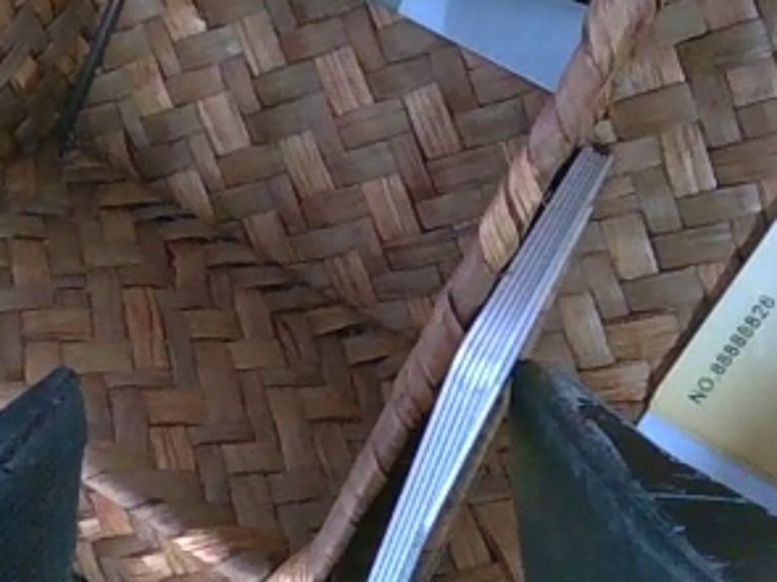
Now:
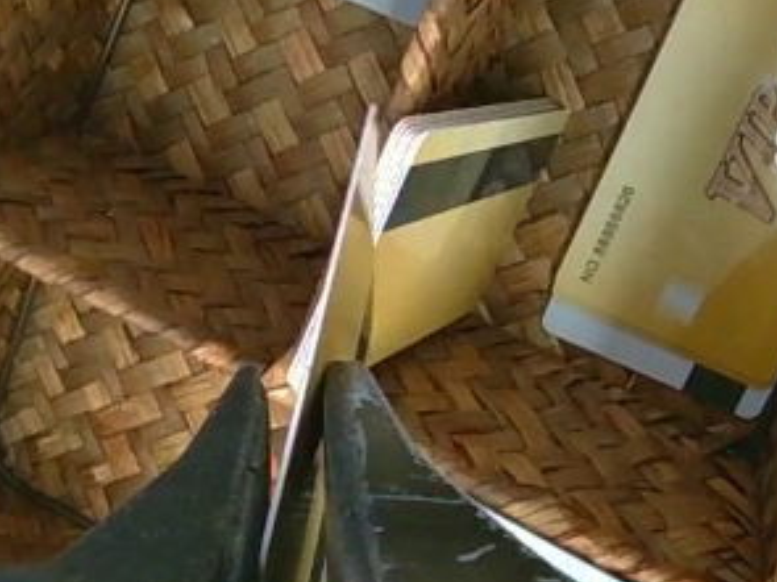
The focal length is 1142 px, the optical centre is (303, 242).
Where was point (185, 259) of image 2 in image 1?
[179, 360]
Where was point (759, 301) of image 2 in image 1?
out of view
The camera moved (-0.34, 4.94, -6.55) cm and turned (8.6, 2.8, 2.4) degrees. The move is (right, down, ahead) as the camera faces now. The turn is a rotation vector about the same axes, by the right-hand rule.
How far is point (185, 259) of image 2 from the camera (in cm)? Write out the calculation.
Same point in image 1: (179, 360)
Lens distortion: small
Corrected for the turn = (179, 360) rotated by (-8.6, -2.8, -2.4) degrees = (127, 545)
Parallax in y = 545 - 259 = 286 px
Pixels from centre = 545 - 242 = 303 px
Depth = (focal length * move down - pixels from centre * move ahead) / parallax = (1142 * 4.94 - 303 * (-6.55)) / 286 = (5641.48 - (-1984.65)) / 286 = 7626.13 / 286 = 26.7 cm
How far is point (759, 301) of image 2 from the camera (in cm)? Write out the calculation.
Same point in image 1: out of view, so can't triangulate
Estimated depth ≈ 26.1 cm
